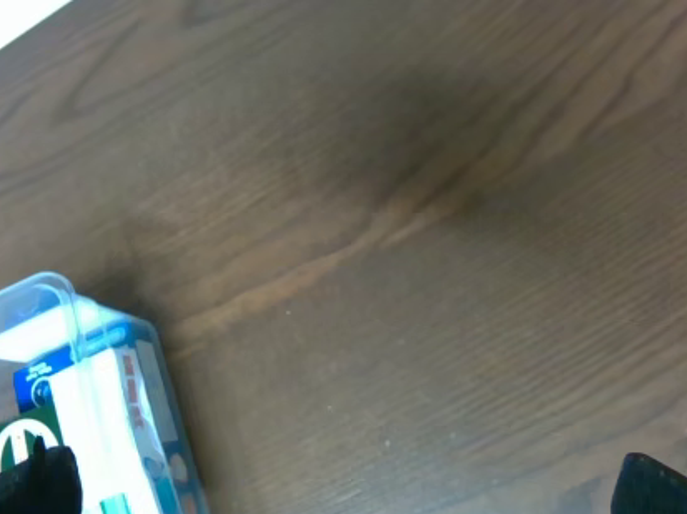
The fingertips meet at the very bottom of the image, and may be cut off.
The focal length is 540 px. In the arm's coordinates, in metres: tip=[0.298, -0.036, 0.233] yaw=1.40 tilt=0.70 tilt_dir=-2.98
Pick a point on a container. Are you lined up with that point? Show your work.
Container: pixel (39, 365)
Going straight down, the gripper lands at: (456, 441)
Offset right in the picture ≈ -0.270 m
Offset up in the picture ≈ 0.048 m
Picture right, in the arm's axes = (cos(yaw), sin(yaw)) = (cos(1.40), sin(1.40)) = (0.170, 0.985)
Picture up, in the arm's axes = (-sin(yaw), cos(yaw)) = (-0.985, 0.170)
Move = offset right · picture right + offset up · picture up = -0.270 · (0.170, 0.985) + 0.048 · (-0.985, 0.170) = (-0.093, -0.258) m
New position = tip + move = (0.298, -0.036) + (-0.093, -0.258) = (0.205, -0.294) m
Distance to move = √((-0.093)² + (-0.258)²) = 0.274 m
Lined up (within 0.02 m)? 0.274 ≥ 0.02, so no
